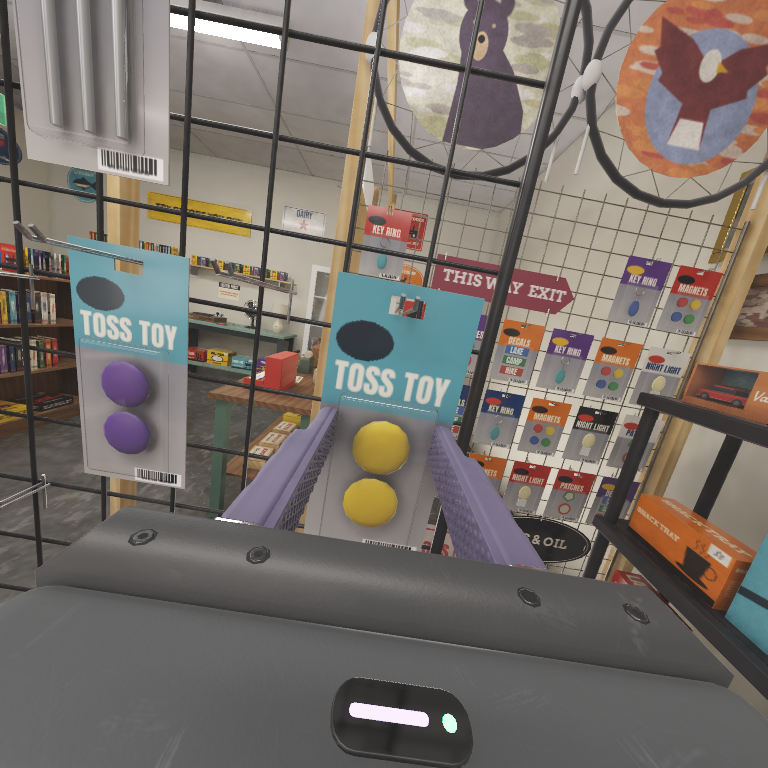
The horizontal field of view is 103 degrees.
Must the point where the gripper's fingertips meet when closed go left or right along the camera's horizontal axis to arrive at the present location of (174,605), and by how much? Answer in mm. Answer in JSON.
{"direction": "left", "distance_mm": 35}

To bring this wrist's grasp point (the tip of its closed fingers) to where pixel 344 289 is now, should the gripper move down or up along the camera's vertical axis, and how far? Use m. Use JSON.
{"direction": "up", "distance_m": 0.091}

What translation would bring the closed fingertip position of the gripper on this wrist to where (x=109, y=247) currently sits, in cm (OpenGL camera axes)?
(-20.4, 13.5, -2.0)

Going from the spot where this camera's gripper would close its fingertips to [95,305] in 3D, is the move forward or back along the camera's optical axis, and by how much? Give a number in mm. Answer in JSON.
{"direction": "forward", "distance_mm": 31}

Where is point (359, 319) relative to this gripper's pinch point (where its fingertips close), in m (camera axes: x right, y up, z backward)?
(-0.015, 0.074, 0.018)

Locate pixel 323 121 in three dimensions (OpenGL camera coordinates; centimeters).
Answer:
(-59.1, 256.3, -295.2)

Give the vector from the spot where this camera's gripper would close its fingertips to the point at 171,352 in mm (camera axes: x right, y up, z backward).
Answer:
(-172, 59, -39)

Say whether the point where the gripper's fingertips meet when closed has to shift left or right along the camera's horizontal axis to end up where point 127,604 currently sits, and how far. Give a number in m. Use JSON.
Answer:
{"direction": "left", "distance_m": 0.041}

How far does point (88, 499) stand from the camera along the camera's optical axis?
1807 mm

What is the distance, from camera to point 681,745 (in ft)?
0.143

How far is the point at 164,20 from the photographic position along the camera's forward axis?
0.572 ft

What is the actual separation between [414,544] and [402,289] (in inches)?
7.30

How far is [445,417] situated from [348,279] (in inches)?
4.25

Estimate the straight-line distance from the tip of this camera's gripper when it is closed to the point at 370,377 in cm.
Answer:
4.0

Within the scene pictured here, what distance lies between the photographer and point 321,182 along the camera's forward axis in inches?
167.64

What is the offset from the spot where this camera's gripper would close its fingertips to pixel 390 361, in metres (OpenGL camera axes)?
(0.005, 0.048, 0.011)

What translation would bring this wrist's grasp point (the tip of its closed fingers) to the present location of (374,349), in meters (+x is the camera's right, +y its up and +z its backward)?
(-0.006, 0.056, 0.013)

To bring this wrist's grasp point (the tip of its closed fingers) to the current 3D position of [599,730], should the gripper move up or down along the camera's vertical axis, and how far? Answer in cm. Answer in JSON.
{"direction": "down", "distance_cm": 1.6}

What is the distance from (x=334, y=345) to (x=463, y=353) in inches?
3.23

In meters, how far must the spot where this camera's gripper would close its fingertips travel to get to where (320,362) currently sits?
0.956
